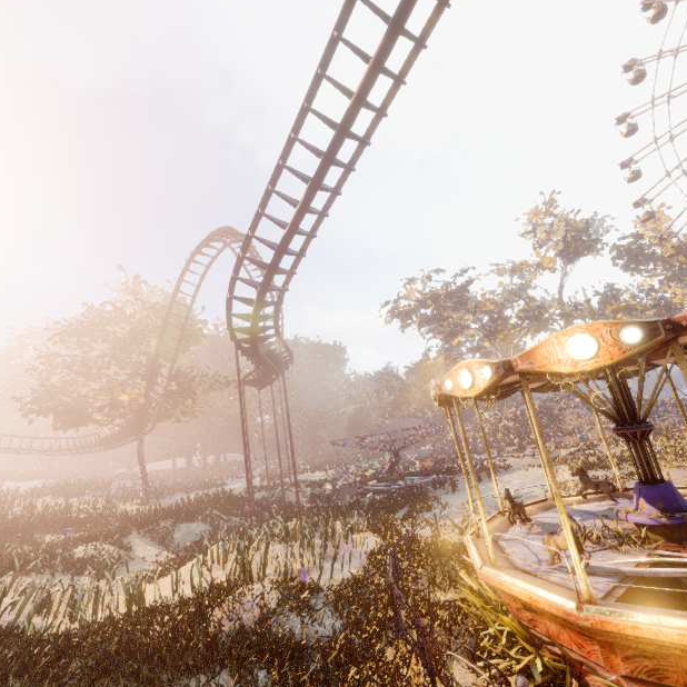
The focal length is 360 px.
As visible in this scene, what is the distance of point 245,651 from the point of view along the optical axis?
6529 millimetres

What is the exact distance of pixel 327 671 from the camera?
6779 mm

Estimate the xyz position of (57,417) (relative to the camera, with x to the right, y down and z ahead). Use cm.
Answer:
(-2282, 592, 2832)

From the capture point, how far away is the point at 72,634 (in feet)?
25.5

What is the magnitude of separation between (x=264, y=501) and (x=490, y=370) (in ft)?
91.5

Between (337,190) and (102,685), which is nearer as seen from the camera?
(102,685)

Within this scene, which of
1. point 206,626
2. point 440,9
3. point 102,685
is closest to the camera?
point 102,685

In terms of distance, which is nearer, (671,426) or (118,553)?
(118,553)

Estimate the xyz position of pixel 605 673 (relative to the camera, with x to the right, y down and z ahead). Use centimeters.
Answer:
(371, 467, 501)

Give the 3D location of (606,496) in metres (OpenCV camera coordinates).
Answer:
(7.63, 4.44, 10.29)

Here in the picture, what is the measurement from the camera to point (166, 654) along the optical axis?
688cm

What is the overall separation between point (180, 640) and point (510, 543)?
7.50 m

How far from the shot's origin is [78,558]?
51.1 ft

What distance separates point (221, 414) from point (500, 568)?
77181 mm

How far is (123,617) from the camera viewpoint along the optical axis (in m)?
8.68

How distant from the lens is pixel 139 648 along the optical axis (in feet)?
24.8

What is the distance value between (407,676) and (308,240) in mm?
12915

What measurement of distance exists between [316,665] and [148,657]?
10.7 ft

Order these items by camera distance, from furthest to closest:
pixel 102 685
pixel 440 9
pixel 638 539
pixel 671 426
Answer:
pixel 671 426
pixel 440 9
pixel 638 539
pixel 102 685

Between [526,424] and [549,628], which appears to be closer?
[549,628]

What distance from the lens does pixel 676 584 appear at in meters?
7.24

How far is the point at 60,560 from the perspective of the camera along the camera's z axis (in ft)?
47.9

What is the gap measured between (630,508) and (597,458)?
18047mm
